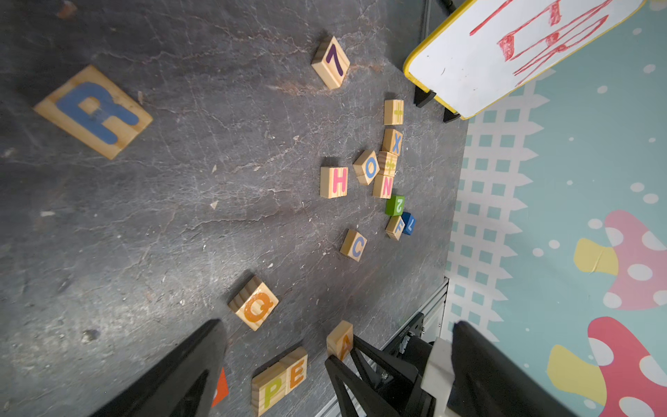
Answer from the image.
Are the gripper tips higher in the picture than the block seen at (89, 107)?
No.
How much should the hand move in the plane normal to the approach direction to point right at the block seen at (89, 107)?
Left: 11.6 centimetres / up: 7.6 centimetres.
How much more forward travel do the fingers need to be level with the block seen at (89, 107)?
5.3 centimetres.
